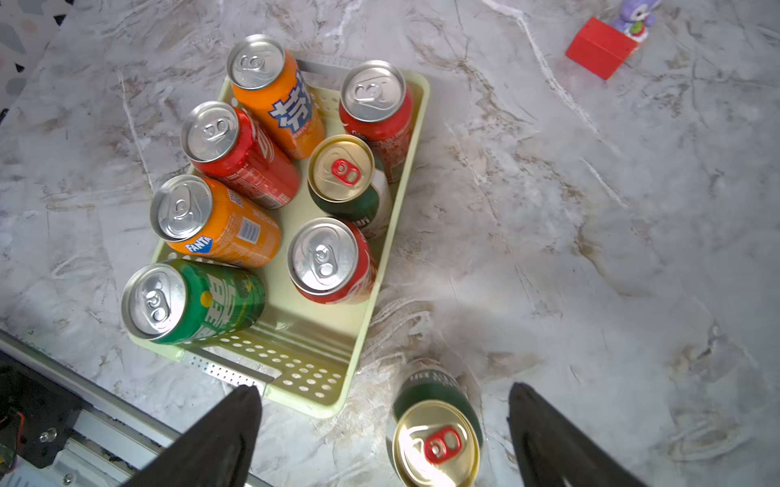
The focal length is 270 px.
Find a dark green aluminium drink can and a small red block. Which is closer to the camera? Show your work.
Dark green aluminium drink can: at (188, 301), depth ≈ 21.0 cm
Small red block: at (599, 48), depth ≈ 30.7 cm
Depths: 21.0 < 30.7
Answer: dark green aluminium drink can
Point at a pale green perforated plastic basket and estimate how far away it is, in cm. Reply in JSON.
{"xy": [296, 354], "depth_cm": 30.0}
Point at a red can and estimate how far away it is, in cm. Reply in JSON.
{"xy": [231, 151], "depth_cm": 23.0}
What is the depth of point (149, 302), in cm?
21.1
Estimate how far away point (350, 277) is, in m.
0.20
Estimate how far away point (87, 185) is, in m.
0.38
